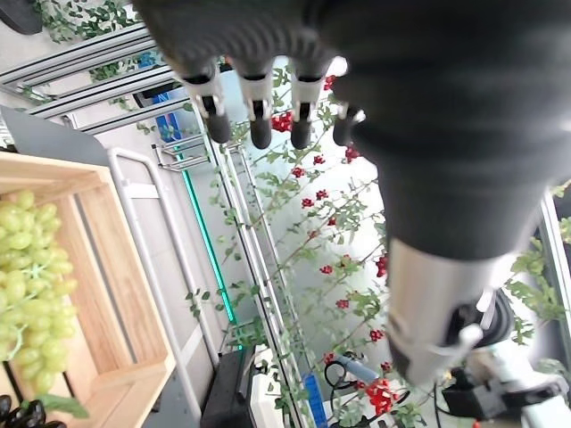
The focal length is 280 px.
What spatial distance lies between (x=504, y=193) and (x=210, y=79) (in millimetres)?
114

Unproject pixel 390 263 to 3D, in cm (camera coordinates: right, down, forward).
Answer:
(3.3, 1.2, 9.4)

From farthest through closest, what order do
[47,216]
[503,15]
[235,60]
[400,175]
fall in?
[47,216] → [235,60] → [400,175] → [503,15]

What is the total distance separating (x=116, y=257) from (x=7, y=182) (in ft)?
0.577

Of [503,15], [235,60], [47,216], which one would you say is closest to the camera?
[503,15]

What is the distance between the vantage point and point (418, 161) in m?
0.065

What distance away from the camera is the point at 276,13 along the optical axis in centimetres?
7.0

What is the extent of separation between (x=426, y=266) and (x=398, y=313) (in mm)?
28

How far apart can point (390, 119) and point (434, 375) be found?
10.2 cm

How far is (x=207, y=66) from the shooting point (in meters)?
0.097

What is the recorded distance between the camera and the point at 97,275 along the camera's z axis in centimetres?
43.9

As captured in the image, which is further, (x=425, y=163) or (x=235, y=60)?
(x=235, y=60)

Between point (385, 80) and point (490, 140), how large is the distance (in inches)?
0.96

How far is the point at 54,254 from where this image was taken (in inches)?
15.38

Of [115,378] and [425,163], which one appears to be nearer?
[425,163]

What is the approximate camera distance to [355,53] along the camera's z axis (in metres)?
0.062

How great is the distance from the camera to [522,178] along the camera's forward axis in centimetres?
6.0

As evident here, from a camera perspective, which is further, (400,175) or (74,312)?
(74,312)

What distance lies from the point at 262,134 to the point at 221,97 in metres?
0.039

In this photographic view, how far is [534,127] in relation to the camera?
54 millimetres

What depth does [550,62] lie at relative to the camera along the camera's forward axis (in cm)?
4.8

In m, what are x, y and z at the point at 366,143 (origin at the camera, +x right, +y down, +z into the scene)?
(0.020, -0.023, 0.074)

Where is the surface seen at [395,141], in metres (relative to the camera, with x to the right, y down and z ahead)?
(0.025, -0.021, 0.067)
